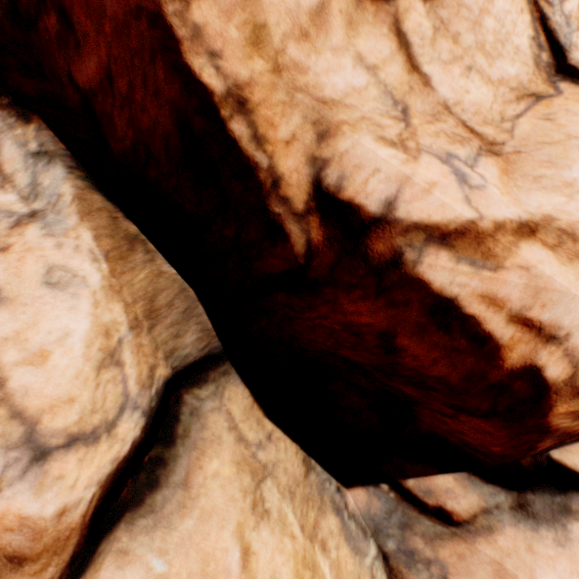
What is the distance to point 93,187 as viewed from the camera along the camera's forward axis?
12.1ft

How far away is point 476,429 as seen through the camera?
374 centimetres

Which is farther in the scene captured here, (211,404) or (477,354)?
(211,404)

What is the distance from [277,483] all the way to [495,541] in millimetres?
2803

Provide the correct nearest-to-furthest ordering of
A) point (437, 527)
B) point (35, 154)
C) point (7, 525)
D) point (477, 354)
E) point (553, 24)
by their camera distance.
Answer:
1. point (7, 525)
2. point (477, 354)
3. point (35, 154)
4. point (437, 527)
5. point (553, 24)

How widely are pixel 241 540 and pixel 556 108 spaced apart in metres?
6.87

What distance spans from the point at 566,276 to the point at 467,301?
3.07 ft

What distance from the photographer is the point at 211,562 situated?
3.22 m

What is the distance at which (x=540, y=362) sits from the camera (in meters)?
3.15

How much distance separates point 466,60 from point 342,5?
1.91 metres

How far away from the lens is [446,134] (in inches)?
145

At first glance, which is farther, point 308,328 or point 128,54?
point 308,328

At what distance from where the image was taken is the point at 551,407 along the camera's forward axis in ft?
10.9

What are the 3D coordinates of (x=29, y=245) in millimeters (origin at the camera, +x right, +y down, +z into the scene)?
(-2566, -430, 3143)

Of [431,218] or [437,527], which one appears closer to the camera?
[431,218]

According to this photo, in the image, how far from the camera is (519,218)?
10.7 feet

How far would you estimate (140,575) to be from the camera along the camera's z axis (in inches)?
114

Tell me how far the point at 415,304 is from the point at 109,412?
3.16 metres

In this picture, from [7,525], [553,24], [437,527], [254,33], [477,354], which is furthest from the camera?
[553,24]

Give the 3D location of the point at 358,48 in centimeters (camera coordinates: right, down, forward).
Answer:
(76, -266, 345)

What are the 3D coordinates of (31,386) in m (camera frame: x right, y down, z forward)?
(-2.07, 0.78, 2.55)

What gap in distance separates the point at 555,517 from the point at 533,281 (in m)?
3.31

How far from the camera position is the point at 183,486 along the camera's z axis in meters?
3.50
